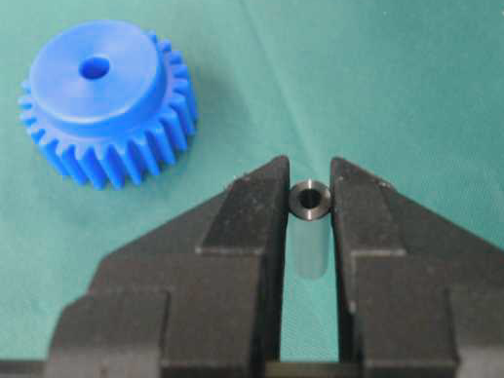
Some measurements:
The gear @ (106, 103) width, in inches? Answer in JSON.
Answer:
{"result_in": 3.0}
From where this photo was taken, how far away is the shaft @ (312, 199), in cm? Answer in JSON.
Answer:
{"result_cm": 15.6}
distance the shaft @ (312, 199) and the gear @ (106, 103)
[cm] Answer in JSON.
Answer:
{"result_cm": 15.3}
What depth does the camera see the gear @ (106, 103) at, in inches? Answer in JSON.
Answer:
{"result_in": 10.8}
